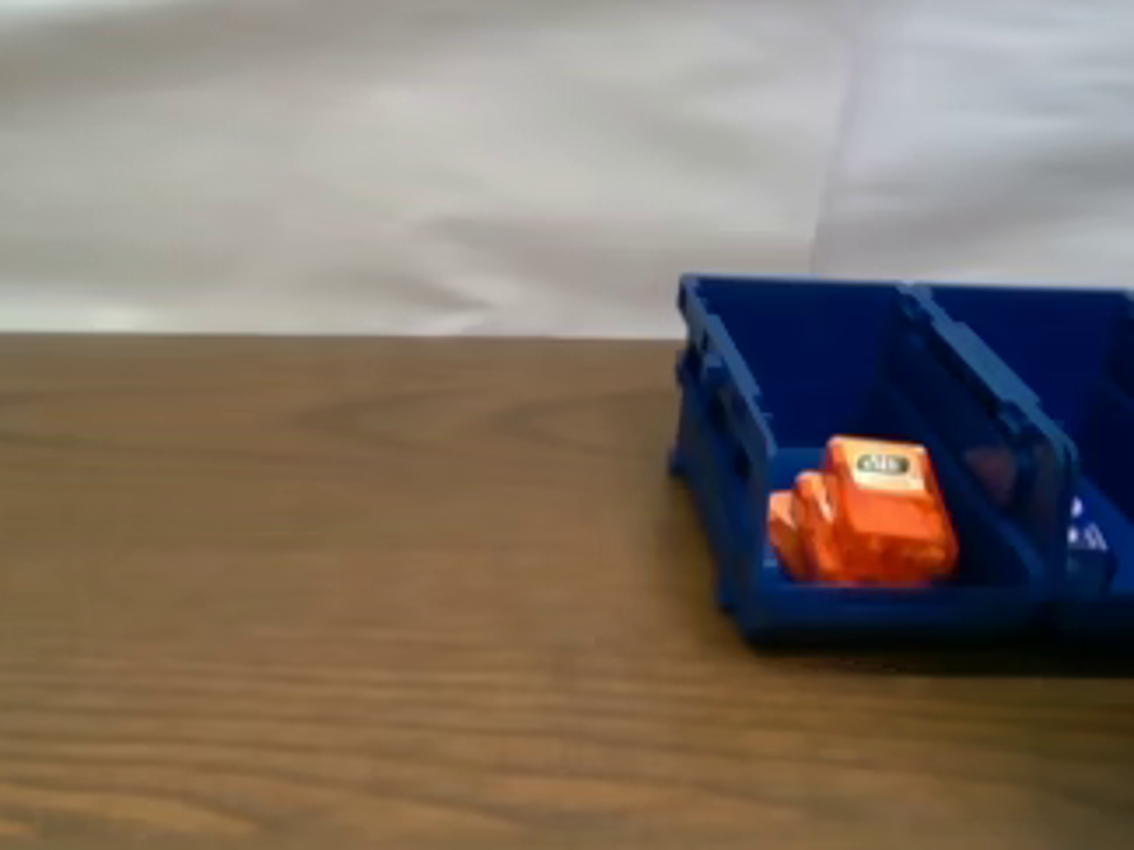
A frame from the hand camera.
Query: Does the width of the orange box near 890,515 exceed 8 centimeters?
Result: no
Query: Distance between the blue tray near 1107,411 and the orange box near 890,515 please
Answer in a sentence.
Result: The vector from the blue tray near 1107,411 to the orange box near 890,515 has a length of 175 millimeters.
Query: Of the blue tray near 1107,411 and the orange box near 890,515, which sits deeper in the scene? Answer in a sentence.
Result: Comparing how far the blue tray near 1107,411 and the orange box near 890,515 are from the camera, the farther is the blue tray.
